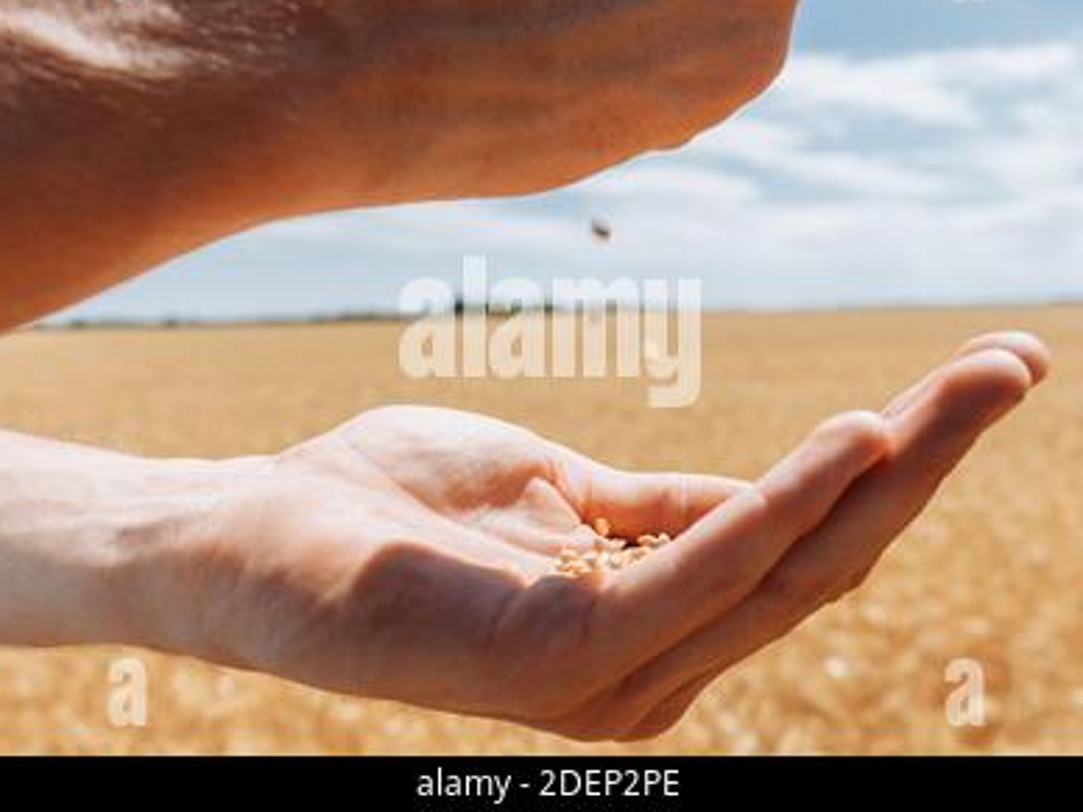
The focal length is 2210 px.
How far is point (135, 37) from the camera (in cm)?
33.5
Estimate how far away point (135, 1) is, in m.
0.339
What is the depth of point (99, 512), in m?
0.452
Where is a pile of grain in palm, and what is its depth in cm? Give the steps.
Location: (609, 551)
Endpoints: (556, 565), (671, 537)
Apparent size = sqrt((671 - 556)^2 + (565 - 537)^2) = 118 px
Physical size: about 2.3 cm
Distance = focal length * physical size / apparent size = 2210 * 2.3 / 118 = 43.1 cm
